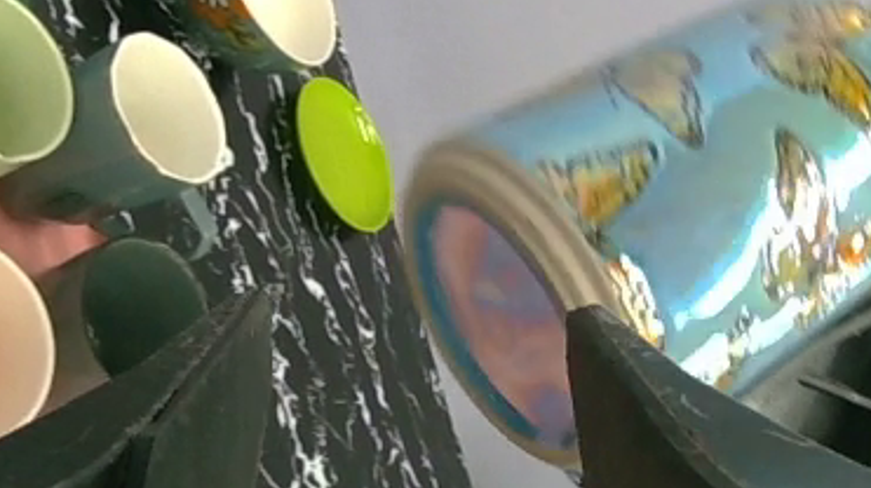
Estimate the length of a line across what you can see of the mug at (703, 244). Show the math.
Actual span ≈ 7.8 cm
Edge pixels: (613, 57), (768, 379)
Span in pixels = sqrt((768 - 613)^2 + (379 - 57)^2) = 357 px
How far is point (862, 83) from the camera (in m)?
0.204
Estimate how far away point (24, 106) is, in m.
0.446
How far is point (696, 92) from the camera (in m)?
0.196
